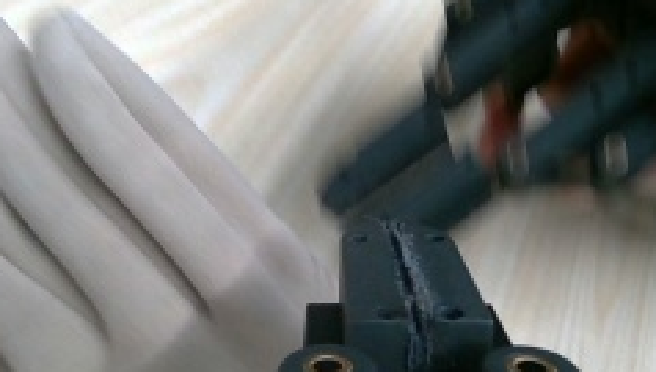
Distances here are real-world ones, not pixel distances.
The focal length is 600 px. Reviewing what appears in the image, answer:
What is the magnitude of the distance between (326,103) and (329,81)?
1.3 centimetres

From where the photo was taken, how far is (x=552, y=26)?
17.3cm

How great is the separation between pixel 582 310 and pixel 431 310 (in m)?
0.158

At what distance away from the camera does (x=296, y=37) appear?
24.9 cm

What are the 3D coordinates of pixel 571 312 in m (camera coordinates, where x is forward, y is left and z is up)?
(0.211, -0.088, -0.046)

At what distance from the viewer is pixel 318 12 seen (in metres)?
0.266

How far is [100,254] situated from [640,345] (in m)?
0.189

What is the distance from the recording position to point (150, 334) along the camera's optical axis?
142 millimetres

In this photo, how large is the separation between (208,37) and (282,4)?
45mm

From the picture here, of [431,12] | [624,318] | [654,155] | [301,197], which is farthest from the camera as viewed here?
[431,12]

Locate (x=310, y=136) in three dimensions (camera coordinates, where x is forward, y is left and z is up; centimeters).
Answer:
(21.7, 0.6, 1.7)

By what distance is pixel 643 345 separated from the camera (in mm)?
215

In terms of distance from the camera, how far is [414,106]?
0.572 feet

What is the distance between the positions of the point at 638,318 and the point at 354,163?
13.4 cm

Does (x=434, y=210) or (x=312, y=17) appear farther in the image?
(x=312, y=17)

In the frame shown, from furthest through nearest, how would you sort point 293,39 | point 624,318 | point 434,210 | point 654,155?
point 293,39
point 624,318
point 434,210
point 654,155

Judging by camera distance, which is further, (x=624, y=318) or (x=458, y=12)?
(x=624, y=318)

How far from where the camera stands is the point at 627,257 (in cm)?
24.2

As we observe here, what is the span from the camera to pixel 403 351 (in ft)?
0.255

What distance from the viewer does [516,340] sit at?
7.61 inches

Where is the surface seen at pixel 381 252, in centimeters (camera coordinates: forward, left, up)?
(9.8, -0.9, -1.1)

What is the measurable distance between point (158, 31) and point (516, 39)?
0.409ft

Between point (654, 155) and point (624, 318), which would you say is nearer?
point (654, 155)
